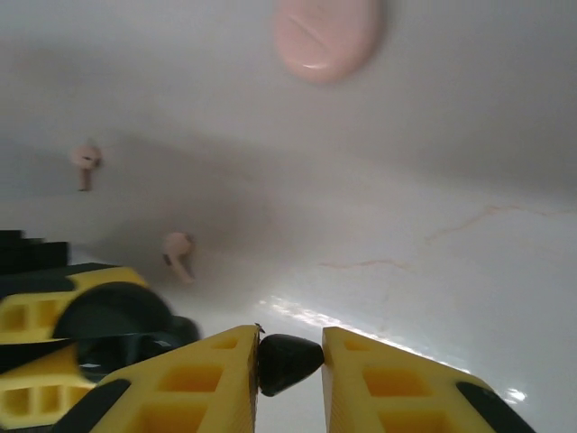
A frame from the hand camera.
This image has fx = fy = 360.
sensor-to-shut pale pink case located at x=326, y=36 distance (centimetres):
15.1
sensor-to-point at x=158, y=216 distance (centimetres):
22.7
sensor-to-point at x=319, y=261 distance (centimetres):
18.7
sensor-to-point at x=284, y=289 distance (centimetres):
19.7
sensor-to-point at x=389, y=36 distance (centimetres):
16.0
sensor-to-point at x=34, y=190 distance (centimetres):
27.3
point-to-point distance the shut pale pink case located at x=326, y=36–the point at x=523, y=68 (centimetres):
8.1
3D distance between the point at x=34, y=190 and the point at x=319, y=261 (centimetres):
23.5
